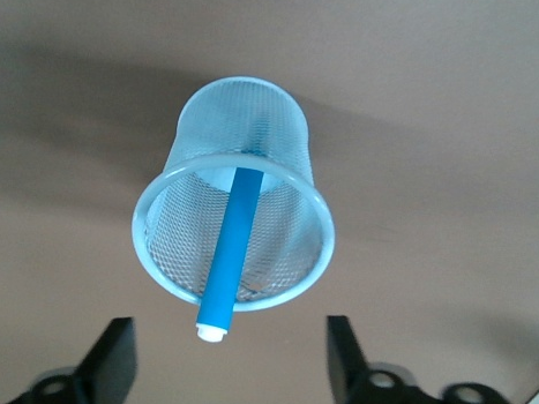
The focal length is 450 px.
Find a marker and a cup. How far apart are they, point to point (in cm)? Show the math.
Marker: at (231, 253), depth ≈ 20.8 cm
Cup: at (262, 141), depth ≈ 20.2 cm
Difference in the image plane ≈ 5.4 cm
Depth difference = 20.8 − 20.2 = 0.6 cm
Total distance = √(difference in the image plane² + depth difference²) = √(5.4² + 0.6²) = 5.4 cm
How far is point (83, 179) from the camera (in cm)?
29.6
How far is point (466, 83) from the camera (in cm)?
25.5
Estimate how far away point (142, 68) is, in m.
0.26
